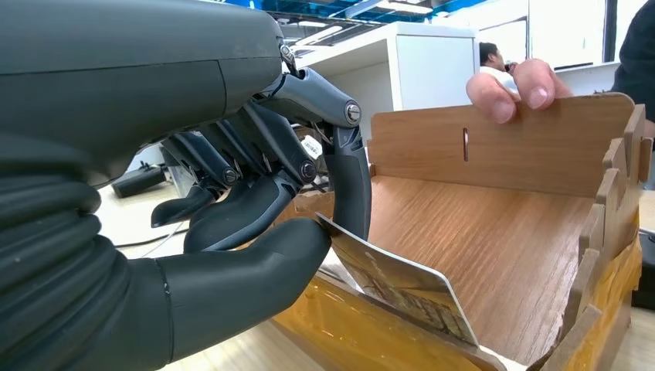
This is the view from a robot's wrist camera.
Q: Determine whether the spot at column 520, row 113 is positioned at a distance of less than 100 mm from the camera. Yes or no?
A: no
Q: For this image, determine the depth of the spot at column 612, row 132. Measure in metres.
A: 0.198
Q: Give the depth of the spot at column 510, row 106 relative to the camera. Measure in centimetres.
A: 22.7
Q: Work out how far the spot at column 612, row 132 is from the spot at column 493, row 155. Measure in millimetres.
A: 72
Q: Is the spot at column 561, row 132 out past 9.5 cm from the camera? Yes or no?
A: yes
